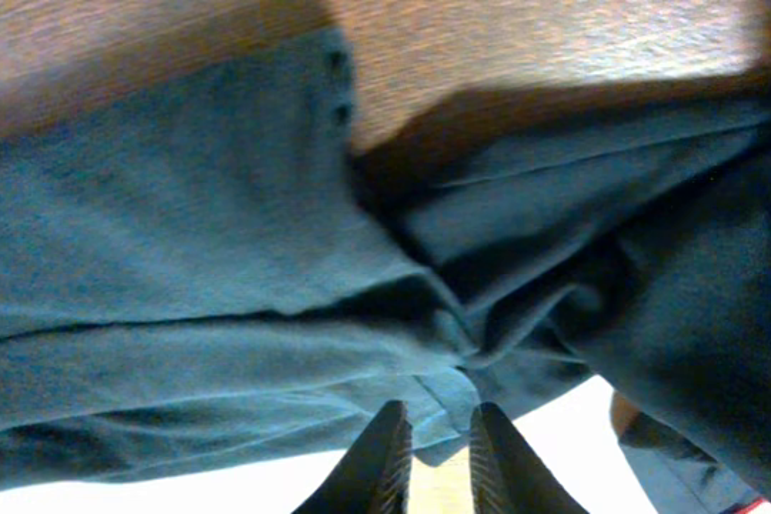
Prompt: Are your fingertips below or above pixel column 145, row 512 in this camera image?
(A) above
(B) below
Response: (A) above

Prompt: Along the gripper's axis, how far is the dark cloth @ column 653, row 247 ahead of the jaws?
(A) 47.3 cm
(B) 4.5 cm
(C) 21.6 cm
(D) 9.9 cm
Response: (B) 4.5 cm

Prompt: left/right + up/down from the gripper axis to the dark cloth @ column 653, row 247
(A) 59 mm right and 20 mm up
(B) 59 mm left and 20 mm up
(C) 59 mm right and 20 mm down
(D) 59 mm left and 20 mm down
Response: (A) 59 mm right and 20 mm up

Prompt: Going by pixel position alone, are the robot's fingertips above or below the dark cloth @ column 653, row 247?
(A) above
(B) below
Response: (B) below

